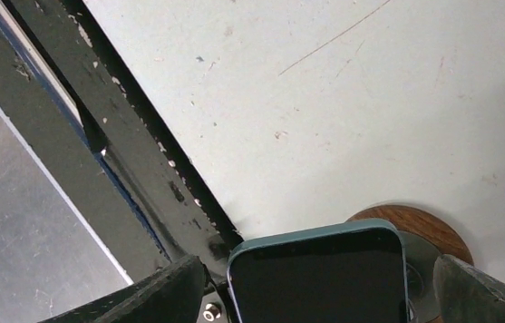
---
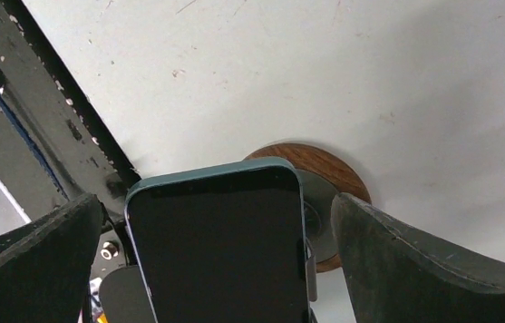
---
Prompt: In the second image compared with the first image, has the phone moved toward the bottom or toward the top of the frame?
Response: Toward the top

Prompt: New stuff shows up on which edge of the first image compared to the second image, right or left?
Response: Left

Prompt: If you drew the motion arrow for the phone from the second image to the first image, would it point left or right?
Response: Right

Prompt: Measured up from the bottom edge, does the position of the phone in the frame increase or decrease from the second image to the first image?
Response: Decrease

